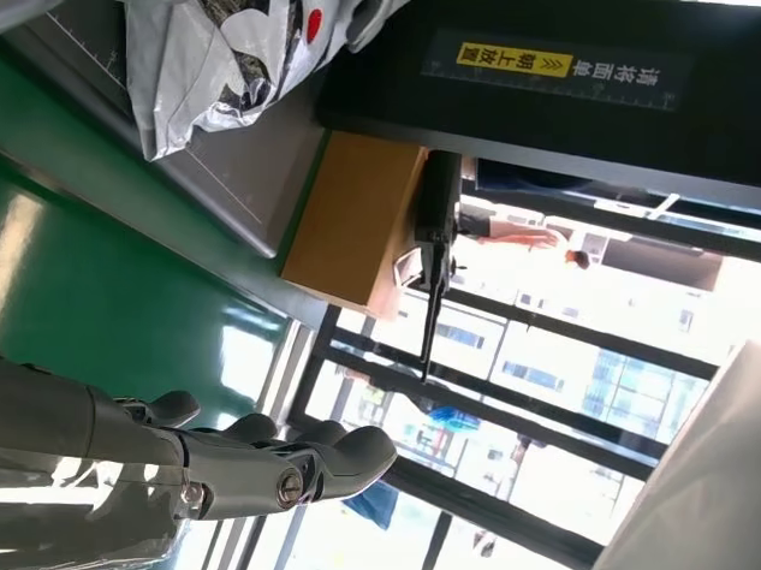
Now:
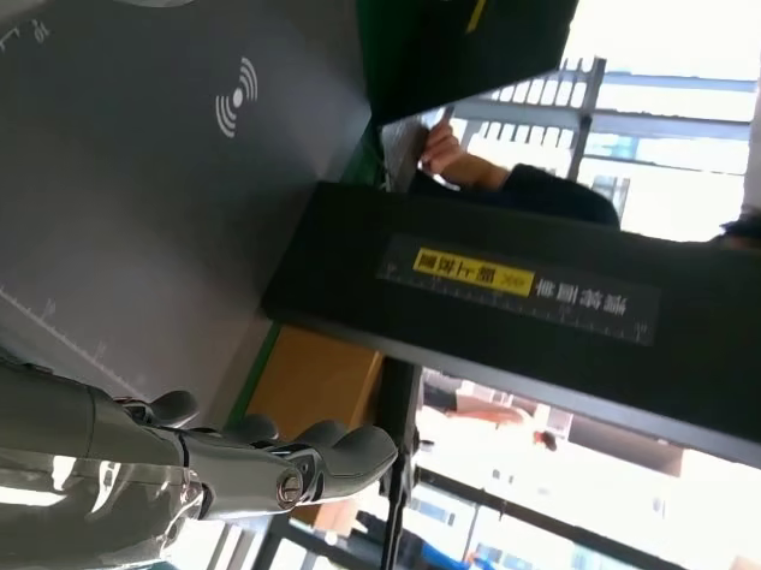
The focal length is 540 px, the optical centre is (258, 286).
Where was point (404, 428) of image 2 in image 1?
[444, 222]
